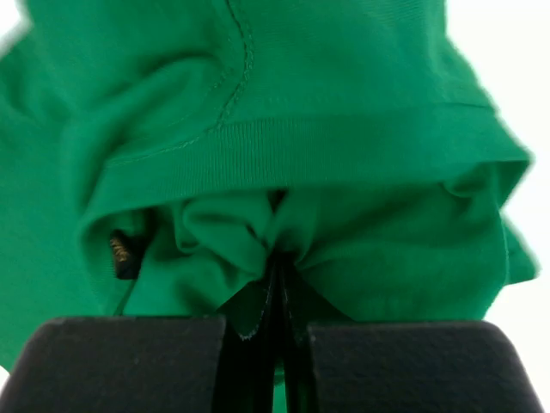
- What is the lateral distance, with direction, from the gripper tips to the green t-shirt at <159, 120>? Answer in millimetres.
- 38 millimetres left
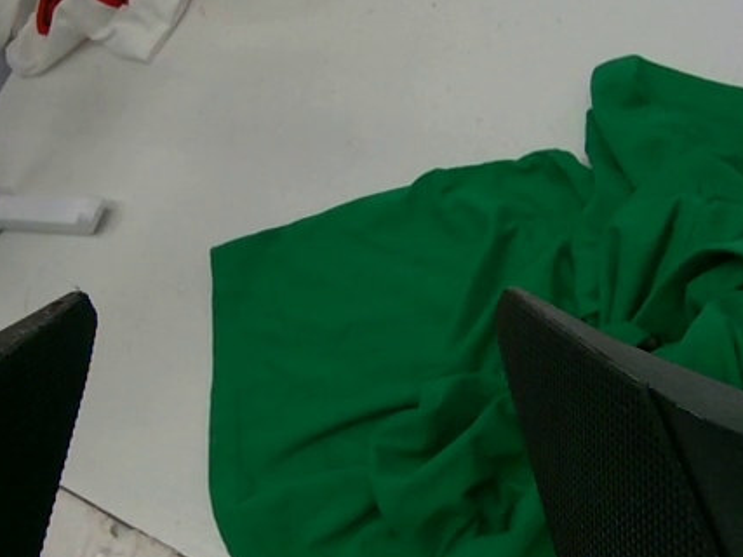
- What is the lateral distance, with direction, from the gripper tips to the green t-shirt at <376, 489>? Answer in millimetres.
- 39 millimetres right
